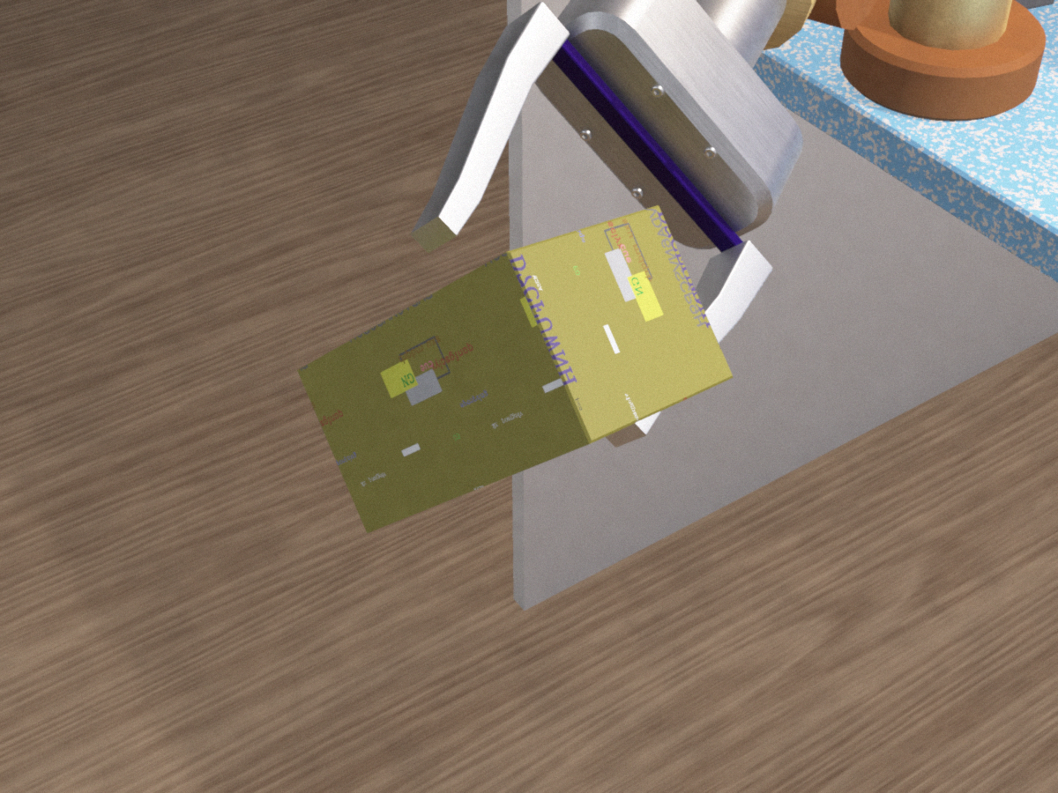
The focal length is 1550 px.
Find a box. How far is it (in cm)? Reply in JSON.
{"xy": [514, 366], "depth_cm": 49.5}
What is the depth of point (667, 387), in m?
0.513
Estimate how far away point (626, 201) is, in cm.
136.1
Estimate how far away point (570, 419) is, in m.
0.485
